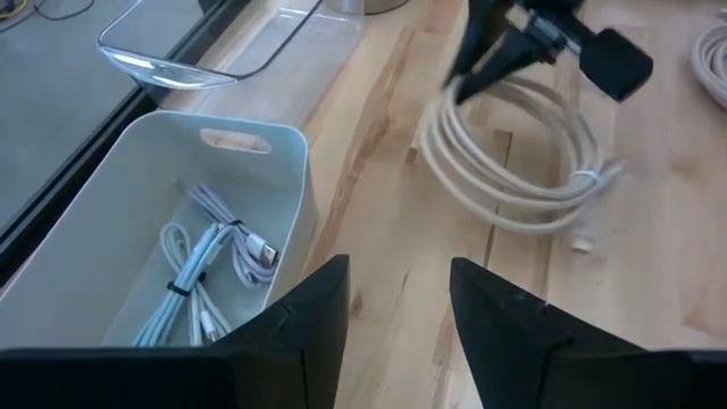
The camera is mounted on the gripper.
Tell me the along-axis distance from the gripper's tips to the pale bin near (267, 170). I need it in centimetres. 18.8 centimeters along the approach axis.
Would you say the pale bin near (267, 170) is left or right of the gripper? That's left.
